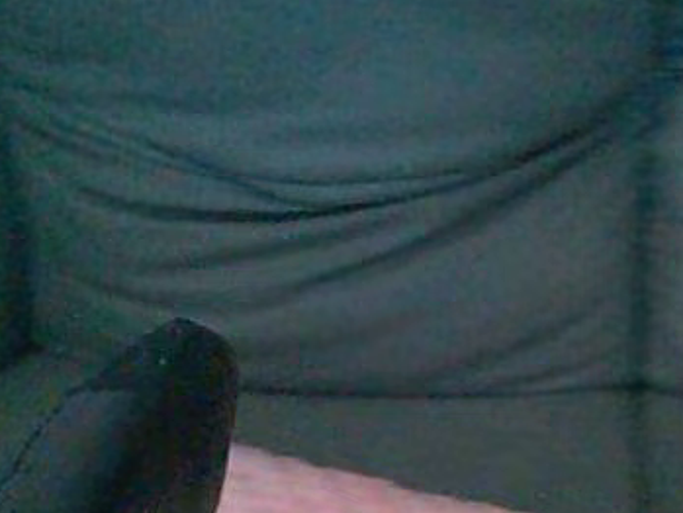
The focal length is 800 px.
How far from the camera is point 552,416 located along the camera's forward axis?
0.548 m

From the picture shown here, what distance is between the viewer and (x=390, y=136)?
0.531 metres

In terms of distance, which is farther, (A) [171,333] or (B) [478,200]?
(B) [478,200]

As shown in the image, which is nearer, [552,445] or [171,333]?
[171,333]

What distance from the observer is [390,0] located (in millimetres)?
499

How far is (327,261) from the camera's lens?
56.1 centimetres

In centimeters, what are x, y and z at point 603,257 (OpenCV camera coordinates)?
(18.9, 0.1, 55.4)

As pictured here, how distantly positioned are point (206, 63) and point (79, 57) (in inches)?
3.86

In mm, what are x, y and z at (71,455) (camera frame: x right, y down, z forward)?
(-23, 17, 69)

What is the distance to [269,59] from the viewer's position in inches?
20.72

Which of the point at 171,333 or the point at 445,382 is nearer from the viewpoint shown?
the point at 171,333

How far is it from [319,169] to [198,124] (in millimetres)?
87

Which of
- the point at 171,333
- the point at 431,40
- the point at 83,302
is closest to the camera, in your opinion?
the point at 171,333

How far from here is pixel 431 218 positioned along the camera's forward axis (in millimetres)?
549

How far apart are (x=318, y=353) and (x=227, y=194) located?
12.8cm

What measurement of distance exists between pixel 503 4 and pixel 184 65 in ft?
0.689

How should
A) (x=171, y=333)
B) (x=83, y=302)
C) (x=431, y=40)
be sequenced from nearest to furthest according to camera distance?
(x=171, y=333) < (x=431, y=40) < (x=83, y=302)

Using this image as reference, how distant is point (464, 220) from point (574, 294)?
0.096 m

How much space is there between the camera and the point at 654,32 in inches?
20.92

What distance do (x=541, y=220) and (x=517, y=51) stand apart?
116mm

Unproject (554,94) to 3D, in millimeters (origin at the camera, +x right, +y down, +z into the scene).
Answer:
(143, -107, 524)

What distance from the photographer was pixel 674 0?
1.719ft

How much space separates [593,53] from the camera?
51.8 centimetres
